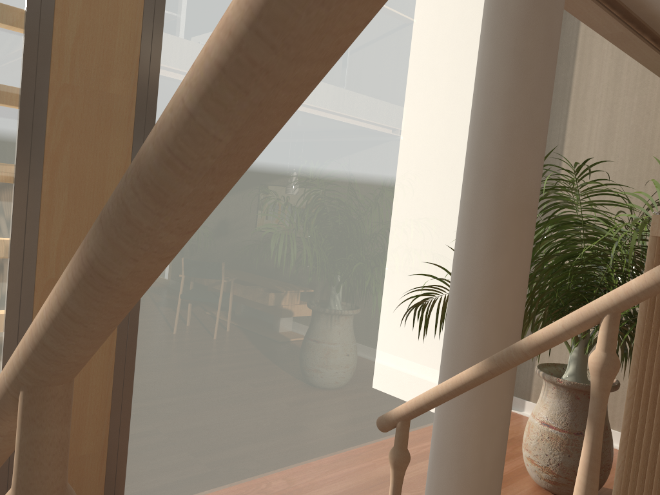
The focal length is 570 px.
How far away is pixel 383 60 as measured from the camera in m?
3.58

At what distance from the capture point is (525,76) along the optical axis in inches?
55.8

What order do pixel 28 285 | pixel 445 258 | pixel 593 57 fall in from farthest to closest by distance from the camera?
pixel 593 57 > pixel 445 258 > pixel 28 285

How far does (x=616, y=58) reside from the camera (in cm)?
445

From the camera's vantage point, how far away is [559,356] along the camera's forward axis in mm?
4709

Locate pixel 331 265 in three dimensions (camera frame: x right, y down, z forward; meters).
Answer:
(0.01, 0.11, 3.48)

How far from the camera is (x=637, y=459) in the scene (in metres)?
1.31

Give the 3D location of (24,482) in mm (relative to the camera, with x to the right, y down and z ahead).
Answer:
(-189, 145, 353)

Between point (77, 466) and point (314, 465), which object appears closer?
point (77, 466)

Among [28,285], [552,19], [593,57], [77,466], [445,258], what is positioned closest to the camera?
[552,19]

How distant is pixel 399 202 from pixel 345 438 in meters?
1.61

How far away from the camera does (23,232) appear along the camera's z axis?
2278 mm

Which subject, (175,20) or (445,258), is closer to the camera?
(175,20)

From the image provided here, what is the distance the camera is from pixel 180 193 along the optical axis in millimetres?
227

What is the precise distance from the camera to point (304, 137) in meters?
3.22

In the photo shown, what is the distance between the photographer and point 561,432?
11.0 ft

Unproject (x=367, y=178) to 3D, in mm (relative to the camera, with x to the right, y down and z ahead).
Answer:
(234, -433, 3606)

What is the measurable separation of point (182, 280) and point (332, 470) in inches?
61.1

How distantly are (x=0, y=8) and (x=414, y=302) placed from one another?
297cm

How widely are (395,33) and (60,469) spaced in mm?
3631

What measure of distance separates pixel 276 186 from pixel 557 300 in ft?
5.94

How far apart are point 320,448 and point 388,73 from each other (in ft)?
7.92

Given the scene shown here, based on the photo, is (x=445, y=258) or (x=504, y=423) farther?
(x=445, y=258)
